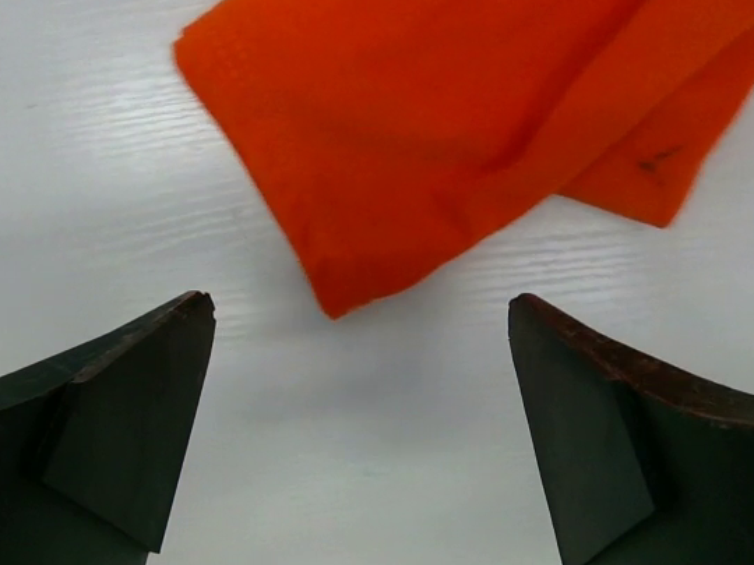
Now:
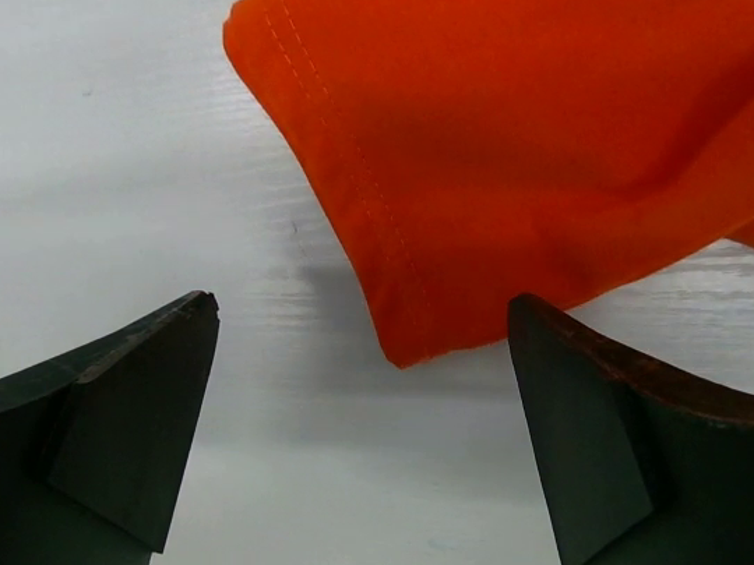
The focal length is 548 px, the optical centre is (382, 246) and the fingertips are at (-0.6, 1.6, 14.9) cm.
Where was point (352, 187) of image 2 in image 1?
[287, 174]
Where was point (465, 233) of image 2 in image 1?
[378, 206]
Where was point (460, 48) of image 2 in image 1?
[370, 66]
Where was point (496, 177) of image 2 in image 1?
[400, 162]
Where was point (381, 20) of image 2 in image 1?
[309, 43]
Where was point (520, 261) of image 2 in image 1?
[421, 224]
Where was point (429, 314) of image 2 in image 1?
[353, 273]
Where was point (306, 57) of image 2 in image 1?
[248, 71]
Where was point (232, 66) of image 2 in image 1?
[183, 79]
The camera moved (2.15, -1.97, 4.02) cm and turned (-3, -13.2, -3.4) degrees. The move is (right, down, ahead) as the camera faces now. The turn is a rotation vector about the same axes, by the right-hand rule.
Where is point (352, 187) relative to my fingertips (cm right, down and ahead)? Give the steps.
In image 1: (287, 174)
Lens distortion: small
Corrected for the turn = (287, 174) rotated by (3, 13.2, 3.4) degrees = (419, 144)
Disparity in x = 419 - 352 = 67 px
Pixels from centre = 419 - 382 = 37 px
Depth = (focal length × move right - pixels from centre × move ahead) / disparity = (548 × 2.15 - 37 × 4.02) / 67 = (1178.2 - 148.74) / 67 = 1029.46 / 67 = 15.4 cm
Right of the camera = (x - centre x) × depth / focal length = (352 - 382) × 15.4 / 548 = -0.8 cm
Down from the camera = (y - centre y) × depth / focal length = (187 - 246) × 15.4 / 548 = -1.7 cm
Offset = (right, down, depth) - fingertips = (-0.8, -1.7, 15.4) - (-0.6, 1.6, 14.9) = (-0.2, -3.3, 0.5) cm
Between the fingers? no
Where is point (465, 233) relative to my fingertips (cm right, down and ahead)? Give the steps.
In image 1: (378, 206)
Lens distortion: small
Corrected for the turn = (378, 206) rotated by (3, 13.2, 3.4) degrees = (510, 179)
Disparity in y = 179 - 233 = -54 px
Pixels from centre = 179 - 246 = -67 px
Depth = (focal length × move down - pixels from centre × move ahead) / disparity = (548 × (-1.97) - (-67) × 4.02) / (-54) = (-1079.56 - (-269.34)) / (-54) = -810.22 / (-54) = 15.0 cm
Right of the camera = (x - centre x) × depth / focal length = (465 - 382) × 15.0 / 548 = 2.3 cm
Down from the camera = (y - centre y) × depth / focal length = (233 - 246) × 15.0 / 548 = -0.4 cm
Offset = (right, down, depth) - fingertips = (2.3, -0.4, 15.0) - (-0.6, 1.6, 14.9) = (2.9, -2.0, 0.1) cm
Between the fingers? no
